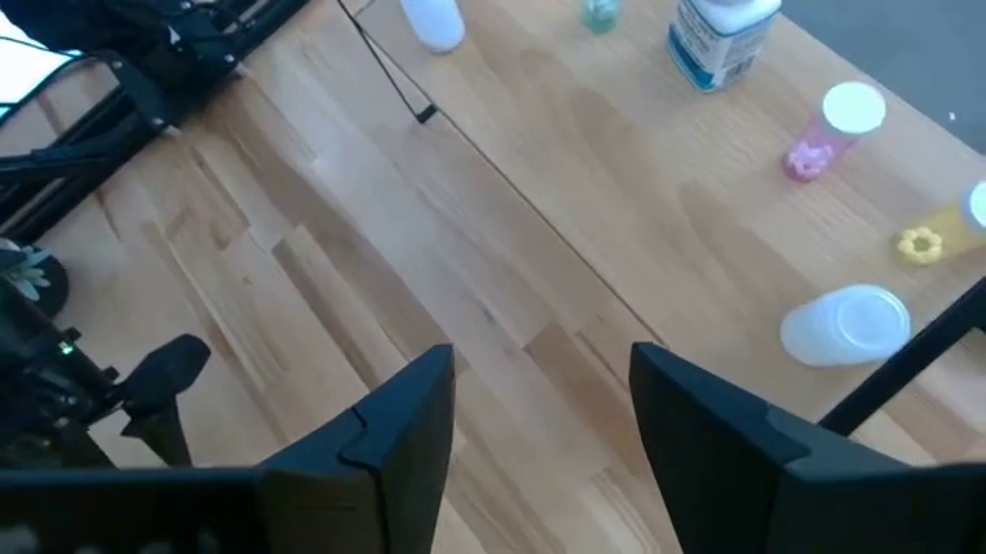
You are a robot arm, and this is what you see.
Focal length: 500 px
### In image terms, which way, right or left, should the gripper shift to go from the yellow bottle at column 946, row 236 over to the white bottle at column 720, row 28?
left

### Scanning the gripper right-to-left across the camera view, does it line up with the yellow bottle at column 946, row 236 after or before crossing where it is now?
before

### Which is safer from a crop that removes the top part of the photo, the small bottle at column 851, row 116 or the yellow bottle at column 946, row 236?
the yellow bottle

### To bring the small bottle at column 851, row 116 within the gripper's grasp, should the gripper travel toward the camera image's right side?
yes

